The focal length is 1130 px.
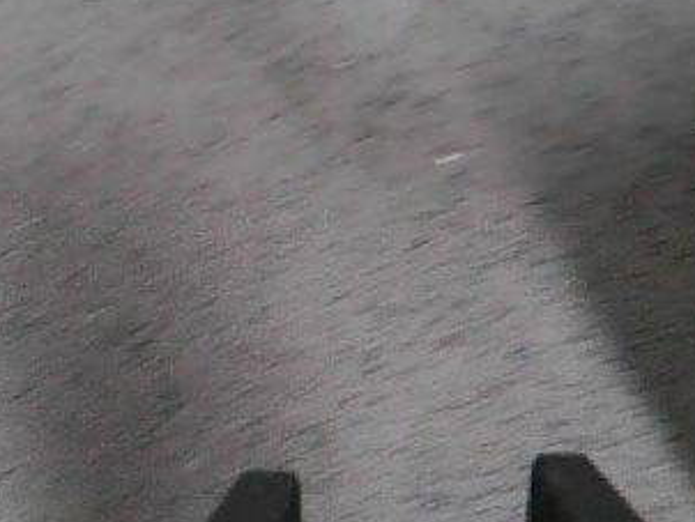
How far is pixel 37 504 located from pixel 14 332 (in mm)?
45

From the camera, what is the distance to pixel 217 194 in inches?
11.98

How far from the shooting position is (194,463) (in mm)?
291

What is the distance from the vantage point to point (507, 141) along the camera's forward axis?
296 mm

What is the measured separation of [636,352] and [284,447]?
0.301 ft

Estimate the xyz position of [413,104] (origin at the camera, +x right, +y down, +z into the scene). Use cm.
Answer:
(1.8, -4.2, 30.2)

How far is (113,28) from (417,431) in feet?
0.458

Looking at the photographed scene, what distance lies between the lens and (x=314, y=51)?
30.9cm

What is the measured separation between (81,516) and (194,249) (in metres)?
0.073

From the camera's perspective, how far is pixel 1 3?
0.328m

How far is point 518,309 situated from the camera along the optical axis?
0.943ft

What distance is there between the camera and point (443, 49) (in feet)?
0.996

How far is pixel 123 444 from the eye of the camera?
295 mm

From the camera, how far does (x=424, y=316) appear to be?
290 mm

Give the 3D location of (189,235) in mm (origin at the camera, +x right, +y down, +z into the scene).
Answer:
(-42, -7, 303)

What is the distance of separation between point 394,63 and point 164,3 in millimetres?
68

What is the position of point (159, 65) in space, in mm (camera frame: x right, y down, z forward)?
(-51, -54, 314)

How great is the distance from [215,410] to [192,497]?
2.2 centimetres
